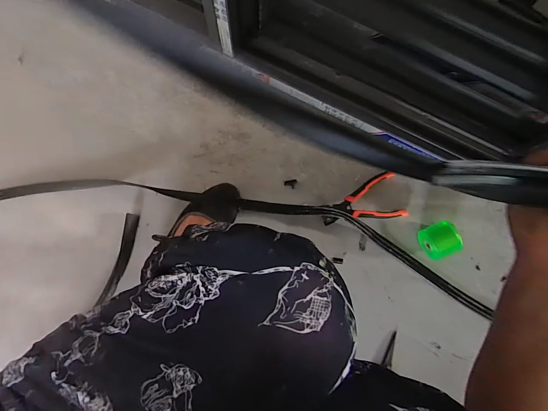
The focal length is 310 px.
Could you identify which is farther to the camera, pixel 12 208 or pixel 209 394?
pixel 12 208

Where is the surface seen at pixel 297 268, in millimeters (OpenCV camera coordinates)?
(16, 43, 214)

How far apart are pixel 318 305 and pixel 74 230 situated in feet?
2.06

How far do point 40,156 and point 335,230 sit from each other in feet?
2.11

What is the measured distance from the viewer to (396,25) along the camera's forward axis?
0.60 meters

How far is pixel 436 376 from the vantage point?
0.60m

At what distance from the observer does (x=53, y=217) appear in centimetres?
65.5

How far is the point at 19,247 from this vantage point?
655mm

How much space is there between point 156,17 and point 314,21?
0.32m

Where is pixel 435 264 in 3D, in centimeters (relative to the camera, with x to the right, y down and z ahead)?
(31.3, 11.4, 60.6)

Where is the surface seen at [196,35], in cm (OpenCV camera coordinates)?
(-15.4, -33.5, 61.8)

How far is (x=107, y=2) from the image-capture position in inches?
25.16

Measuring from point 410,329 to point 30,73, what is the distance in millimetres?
948

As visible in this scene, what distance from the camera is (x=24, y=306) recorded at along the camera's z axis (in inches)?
25.39

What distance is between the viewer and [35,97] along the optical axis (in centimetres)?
67.4

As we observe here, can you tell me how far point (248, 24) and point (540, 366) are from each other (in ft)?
2.08

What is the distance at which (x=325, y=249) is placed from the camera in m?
0.63

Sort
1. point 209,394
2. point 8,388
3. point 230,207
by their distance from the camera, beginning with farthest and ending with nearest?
1. point 230,207
2. point 8,388
3. point 209,394

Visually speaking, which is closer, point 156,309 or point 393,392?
point 156,309

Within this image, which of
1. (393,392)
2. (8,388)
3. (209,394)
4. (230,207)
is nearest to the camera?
(209,394)

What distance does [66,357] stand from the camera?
0.938 feet

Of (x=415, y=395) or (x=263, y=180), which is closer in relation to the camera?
(x=415, y=395)

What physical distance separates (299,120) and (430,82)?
1.667ft
